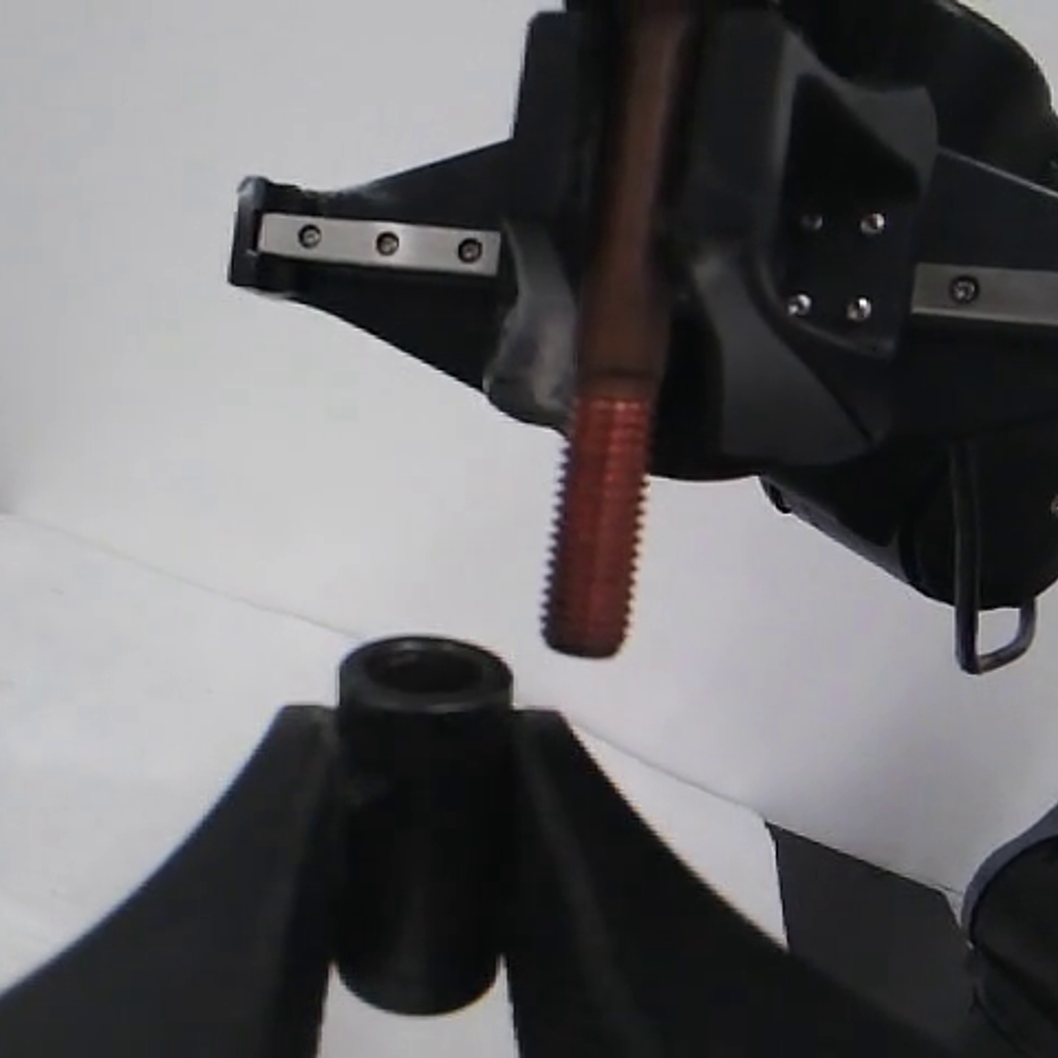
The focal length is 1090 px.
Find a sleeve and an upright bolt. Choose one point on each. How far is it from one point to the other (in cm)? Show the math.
Sleeve: pixel (422, 847), depth: about 10.1 cm
Upright bolt: pixel (598, 508), depth: about 11.0 cm
Gap across the image: about 3.6 cm
Depth gap = 11.0 - 10.1 = 0.9 cm
Straight-line distance = sqrt(gap across the image^2 + depth gap^2) = sqrt(3.6^2 + 0.9^2) = 3.7 cm
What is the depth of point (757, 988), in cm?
6.8
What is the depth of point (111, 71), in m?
0.68
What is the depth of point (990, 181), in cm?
16.3
